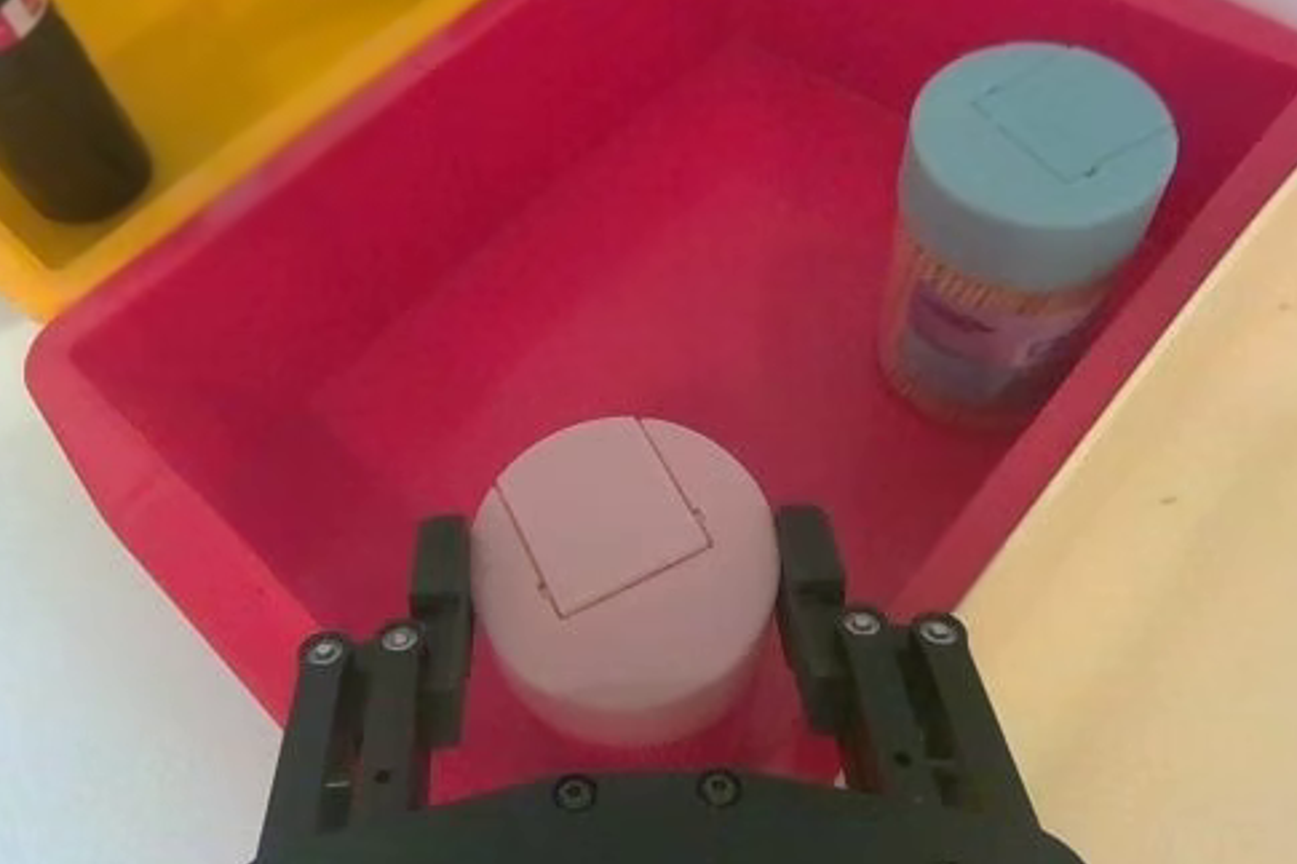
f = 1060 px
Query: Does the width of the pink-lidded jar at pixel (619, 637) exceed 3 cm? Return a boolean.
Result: True
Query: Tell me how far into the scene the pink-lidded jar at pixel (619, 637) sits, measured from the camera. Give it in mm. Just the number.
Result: 144
